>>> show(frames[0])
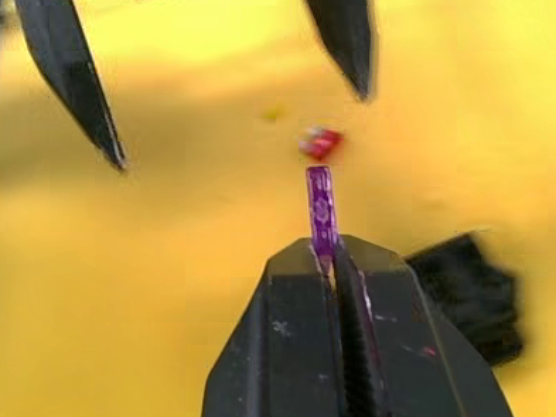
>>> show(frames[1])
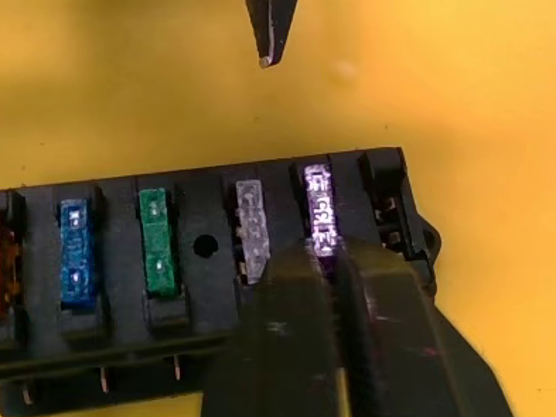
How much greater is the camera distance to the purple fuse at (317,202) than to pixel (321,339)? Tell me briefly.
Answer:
4.5 centimetres farther.
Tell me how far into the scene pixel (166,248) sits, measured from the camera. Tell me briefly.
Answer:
Roughly 10.6 centimetres.
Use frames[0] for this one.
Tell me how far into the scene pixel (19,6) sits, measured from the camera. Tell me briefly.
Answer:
Depth: 15.7 centimetres.
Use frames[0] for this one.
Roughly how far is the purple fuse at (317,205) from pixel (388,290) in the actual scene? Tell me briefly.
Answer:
About 3.2 centimetres.
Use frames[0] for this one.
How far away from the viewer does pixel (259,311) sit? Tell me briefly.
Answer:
7.1 centimetres, roughly.
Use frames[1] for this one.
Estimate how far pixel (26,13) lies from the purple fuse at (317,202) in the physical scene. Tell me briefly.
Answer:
Best guess: 10.1 centimetres.
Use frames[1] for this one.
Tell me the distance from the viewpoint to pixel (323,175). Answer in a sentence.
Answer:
It's 11.6 centimetres away.
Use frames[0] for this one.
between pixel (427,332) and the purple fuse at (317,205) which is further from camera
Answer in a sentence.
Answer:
That's the purple fuse at (317,205).
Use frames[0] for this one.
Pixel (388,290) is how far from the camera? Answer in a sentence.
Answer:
It's about 7.4 centimetres away.
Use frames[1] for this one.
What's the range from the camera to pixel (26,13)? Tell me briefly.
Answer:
About 15.0 centimetres.
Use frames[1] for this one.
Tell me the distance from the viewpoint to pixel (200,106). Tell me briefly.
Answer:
Somewhere near 14.6 centimetres.
